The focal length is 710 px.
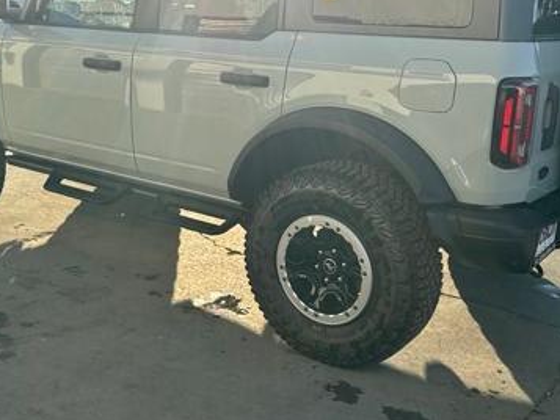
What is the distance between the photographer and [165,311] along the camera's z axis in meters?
3.80

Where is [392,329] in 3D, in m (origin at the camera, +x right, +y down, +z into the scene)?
(0.48, 0.51, 3.07)

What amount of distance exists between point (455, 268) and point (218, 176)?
1.74 metres

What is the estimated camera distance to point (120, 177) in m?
4.10

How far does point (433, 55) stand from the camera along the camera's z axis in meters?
2.81

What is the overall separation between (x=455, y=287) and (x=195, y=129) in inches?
71.7

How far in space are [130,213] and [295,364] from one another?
2.40 meters

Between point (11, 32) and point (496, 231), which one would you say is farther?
point (11, 32)

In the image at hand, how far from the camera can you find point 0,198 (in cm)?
559

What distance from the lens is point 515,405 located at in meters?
3.06

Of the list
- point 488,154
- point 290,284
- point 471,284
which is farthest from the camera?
point 471,284

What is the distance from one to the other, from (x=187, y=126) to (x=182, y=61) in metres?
0.32

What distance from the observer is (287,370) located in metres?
3.26

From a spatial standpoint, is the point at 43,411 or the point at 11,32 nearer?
the point at 43,411

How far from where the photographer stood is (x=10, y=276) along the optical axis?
162 inches

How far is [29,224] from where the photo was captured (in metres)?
5.02

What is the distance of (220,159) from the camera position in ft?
11.7

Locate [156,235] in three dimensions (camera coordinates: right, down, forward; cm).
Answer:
(-85, 17, 494)

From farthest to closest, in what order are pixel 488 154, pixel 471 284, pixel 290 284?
pixel 471 284 → pixel 290 284 → pixel 488 154

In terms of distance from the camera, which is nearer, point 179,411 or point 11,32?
point 179,411

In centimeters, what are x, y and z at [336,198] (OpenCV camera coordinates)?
(24, -5, 305)

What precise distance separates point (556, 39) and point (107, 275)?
2744 mm

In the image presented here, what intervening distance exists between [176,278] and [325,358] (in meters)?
1.29
